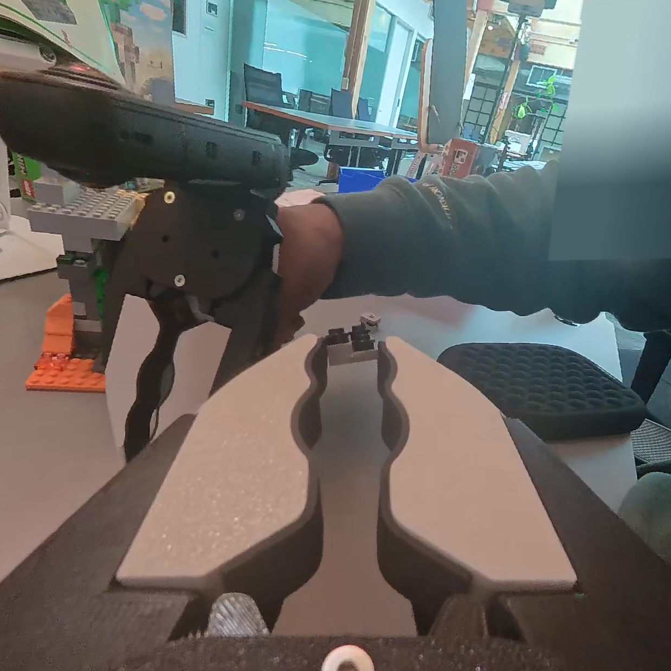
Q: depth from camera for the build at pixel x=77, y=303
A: 30.8 cm.
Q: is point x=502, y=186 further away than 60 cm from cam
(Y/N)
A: N.
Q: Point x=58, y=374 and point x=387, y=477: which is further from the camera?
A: Point x=58, y=374.
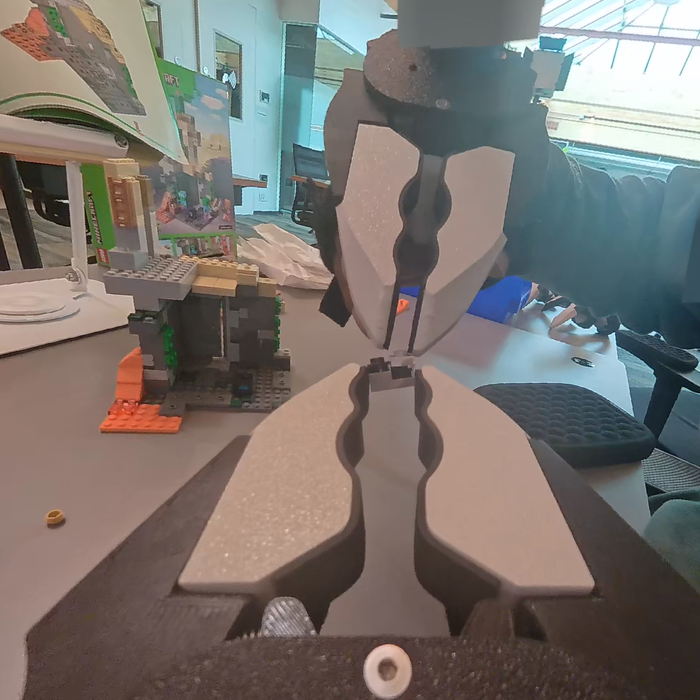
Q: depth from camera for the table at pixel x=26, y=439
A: 27.8 cm.
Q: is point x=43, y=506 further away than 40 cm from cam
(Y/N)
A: N.
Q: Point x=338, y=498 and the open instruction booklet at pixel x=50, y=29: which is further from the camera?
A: The open instruction booklet at pixel x=50, y=29.
